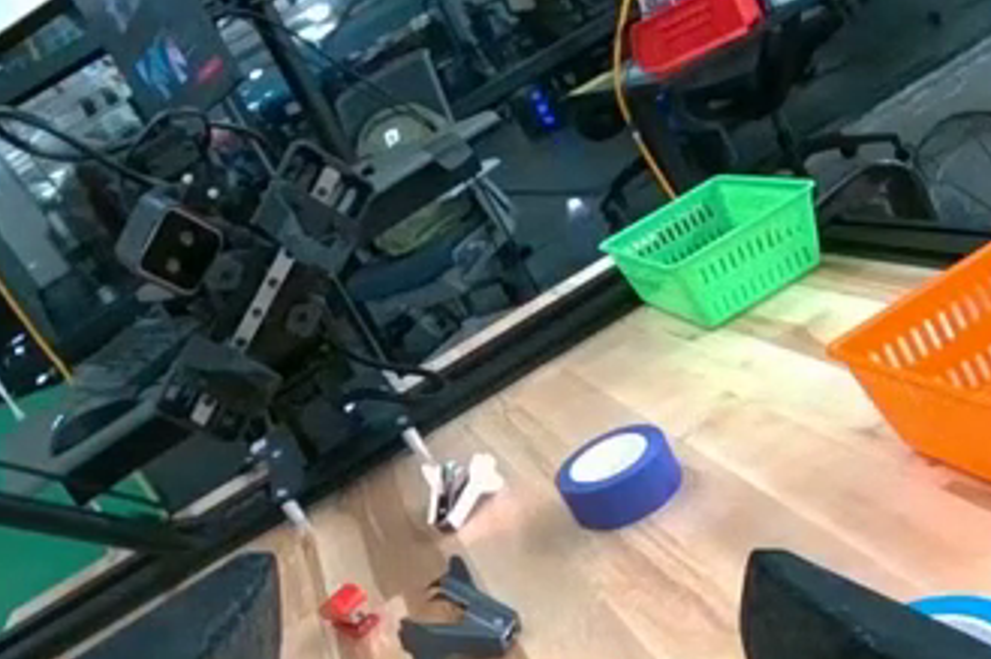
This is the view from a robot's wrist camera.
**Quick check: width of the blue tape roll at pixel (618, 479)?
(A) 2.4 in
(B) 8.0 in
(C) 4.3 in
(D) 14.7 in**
A

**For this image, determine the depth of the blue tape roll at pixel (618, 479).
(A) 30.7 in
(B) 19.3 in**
B

